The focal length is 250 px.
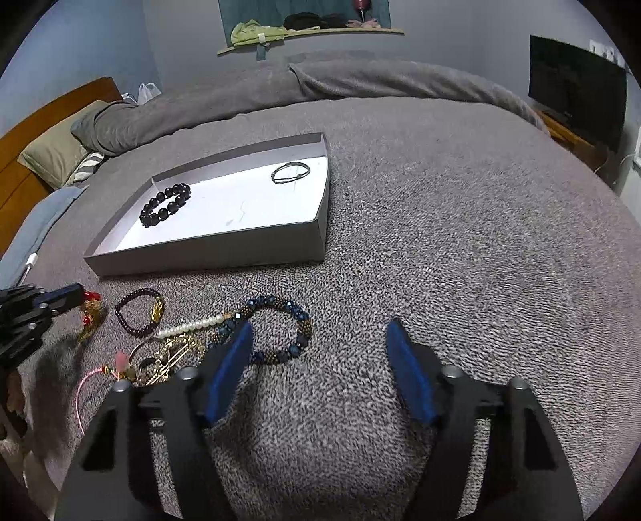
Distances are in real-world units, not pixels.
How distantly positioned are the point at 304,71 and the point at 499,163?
58.9 centimetres

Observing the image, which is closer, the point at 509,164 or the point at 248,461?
the point at 248,461

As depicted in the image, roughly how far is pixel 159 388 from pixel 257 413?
6.3cm

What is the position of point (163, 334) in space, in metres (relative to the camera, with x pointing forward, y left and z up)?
(0.150, 0.113, -0.052)

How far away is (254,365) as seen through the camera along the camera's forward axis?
131 mm

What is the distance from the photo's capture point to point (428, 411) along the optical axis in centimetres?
5.9

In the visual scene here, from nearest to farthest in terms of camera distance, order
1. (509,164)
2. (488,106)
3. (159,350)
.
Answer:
(159,350)
(509,164)
(488,106)

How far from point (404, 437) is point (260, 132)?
51.7 centimetres

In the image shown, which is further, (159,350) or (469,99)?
(469,99)

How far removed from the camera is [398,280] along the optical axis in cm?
15.6

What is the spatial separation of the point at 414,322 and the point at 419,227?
3.47 inches

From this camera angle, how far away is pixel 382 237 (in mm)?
187

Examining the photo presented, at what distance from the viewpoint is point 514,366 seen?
0.100 m

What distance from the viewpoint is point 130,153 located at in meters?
0.671

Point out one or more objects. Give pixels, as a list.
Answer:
- pearl strand (188, 327)
- blue beaded bracelet (298, 316)

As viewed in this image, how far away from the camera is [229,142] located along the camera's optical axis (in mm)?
436

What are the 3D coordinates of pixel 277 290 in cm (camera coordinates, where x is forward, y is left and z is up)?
(16.9, 2.8, -1.9)

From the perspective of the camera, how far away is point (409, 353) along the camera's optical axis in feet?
0.281
